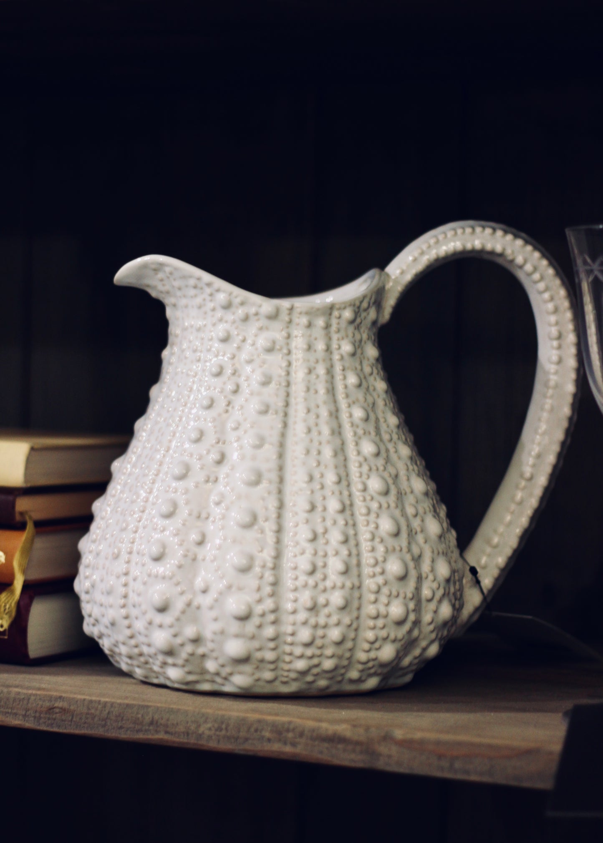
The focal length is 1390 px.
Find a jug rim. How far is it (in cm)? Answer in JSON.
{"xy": [308, 300], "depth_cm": 71.5}
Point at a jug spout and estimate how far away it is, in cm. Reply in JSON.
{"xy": [150, 275], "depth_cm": 66.9}
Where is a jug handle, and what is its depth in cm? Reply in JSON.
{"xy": [545, 393], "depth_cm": 69.1}
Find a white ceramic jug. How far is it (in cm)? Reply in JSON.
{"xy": [305, 488], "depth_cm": 63.2}
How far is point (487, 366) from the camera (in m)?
0.813
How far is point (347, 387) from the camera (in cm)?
66.1
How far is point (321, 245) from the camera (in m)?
0.837
